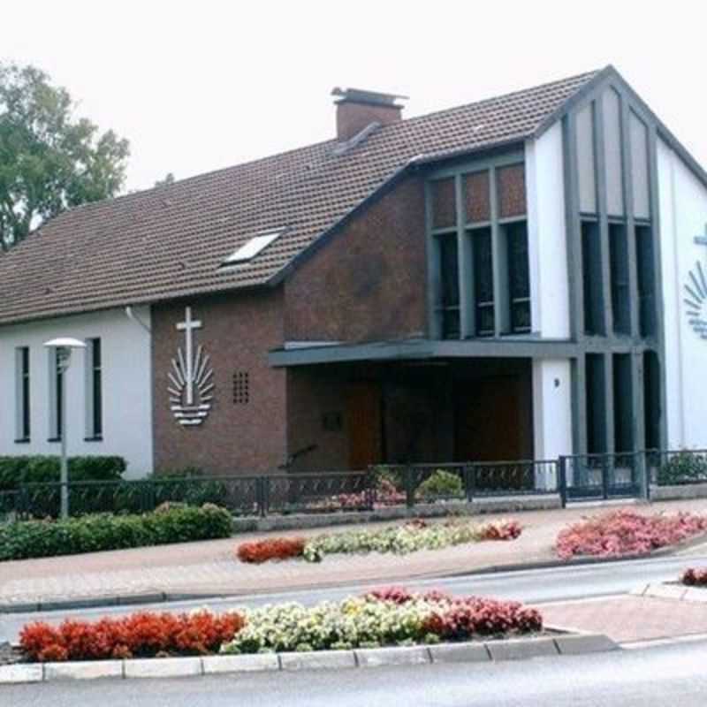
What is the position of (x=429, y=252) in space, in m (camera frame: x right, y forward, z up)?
(1.69, 36.44, 2.23)

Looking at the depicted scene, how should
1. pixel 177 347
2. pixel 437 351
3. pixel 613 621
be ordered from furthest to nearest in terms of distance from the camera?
pixel 177 347 → pixel 437 351 → pixel 613 621

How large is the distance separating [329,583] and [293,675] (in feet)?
27.7

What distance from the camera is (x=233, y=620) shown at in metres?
13.7

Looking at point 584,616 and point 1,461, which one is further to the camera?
point 1,461

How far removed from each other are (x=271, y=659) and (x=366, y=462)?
21879mm

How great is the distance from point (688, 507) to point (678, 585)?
13502mm

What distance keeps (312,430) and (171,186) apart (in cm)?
1509

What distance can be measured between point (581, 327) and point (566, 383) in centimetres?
127

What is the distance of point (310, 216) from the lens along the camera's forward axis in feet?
118

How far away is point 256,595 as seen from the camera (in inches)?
795

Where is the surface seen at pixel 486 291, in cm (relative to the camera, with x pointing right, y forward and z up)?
(288, 3572, 135)

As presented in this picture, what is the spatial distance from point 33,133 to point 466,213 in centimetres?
3590

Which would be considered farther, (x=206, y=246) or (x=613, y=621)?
(x=206, y=246)

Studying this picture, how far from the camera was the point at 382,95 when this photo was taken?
1620 inches

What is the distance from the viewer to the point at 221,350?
116ft

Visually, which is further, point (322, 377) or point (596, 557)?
point (322, 377)

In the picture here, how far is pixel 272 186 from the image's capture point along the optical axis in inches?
1580

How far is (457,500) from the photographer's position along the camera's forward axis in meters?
30.5

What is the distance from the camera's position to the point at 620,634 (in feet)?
47.5

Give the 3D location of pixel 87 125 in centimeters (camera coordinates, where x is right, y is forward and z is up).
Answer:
(-1097, 6800, 941)

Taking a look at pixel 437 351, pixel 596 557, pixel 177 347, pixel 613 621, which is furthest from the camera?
pixel 177 347

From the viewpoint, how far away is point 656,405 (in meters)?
36.8
